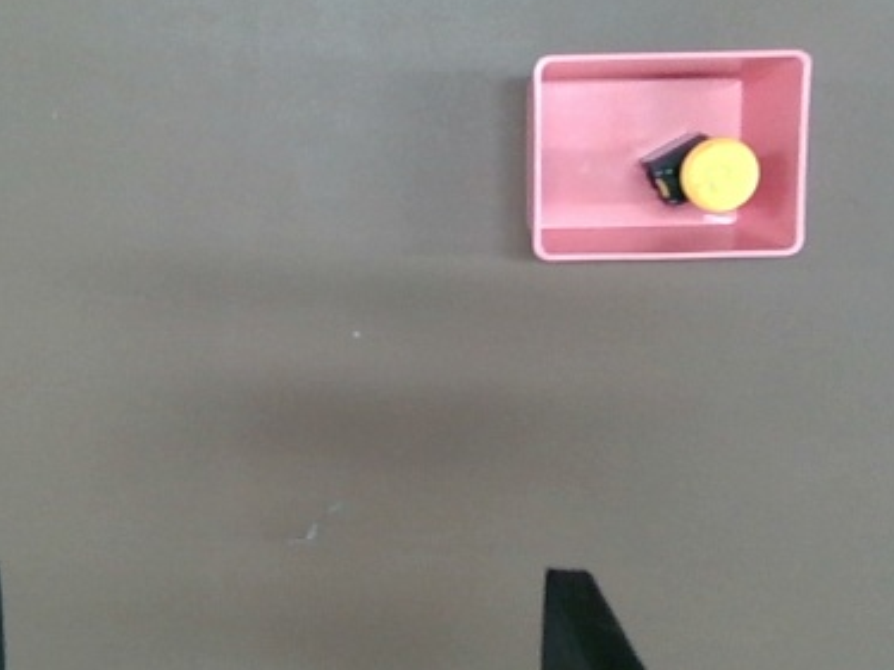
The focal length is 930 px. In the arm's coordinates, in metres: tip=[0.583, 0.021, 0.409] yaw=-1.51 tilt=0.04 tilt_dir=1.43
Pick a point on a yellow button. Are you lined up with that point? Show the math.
Yellow button: pixel (721, 170)
Where the gripper would land: (347, 281)
Offset right in the picture ≈ 0.197 m
Offset up in the picture ≈ 0.067 m
Picture right, in the arm's axes = (cos(yaw), sin(yaw)) = (cos(-1.51), sin(-1.51)) = (0.061, -0.998)
Picture up, in the arm's axes = (-sin(yaw), cos(yaw)) = (0.998, 0.061)
Move = offset right · picture right + offset up · picture up = 0.197 · (0.061, -0.998) + 0.067 · (0.998, 0.061) = (0.079, -0.193) m
New position = tip + move = (0.583, 0.021) + (0.079, -0.193) = (0.662, -0.172) m
Length of the move = √(0.079² + (-0.193)²) = 0.209 m
Lined up (within 0.02 m)? 0.209 ≥ 0.02, so no
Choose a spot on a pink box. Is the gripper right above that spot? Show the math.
Pink box: pixel (604, 110)
Where the gripper would land: (347, 281)
Offset right in the picture ≈ 0.156 m
Offset up in the picture ≈ 0.102 m
Picture right, in the arm's axes = (cos(yaw), sin(yaw)) = (cos(-1.51), sin(-1.51)) = (0.061, -0.998)
Picture up, in the arm's axes = (-sin(yaw), cos(yaw)) = (0.998, 0.061)
Move = offset right · picture right + offset up · picture up = 0.156 · (0.061, -0.998) + 0.102 · (0.998, 0.061) = (0.111, -0.149) m
New position = tip + move = (0.583, 0.021) + (0.111, -0.149) = (0.694, -0.128) m
Length of the move = √(0.111² + (-0.149)²) = 0.186 m
Lined up (within 0.02 m)? 0.186 ≥ 0.02, so no
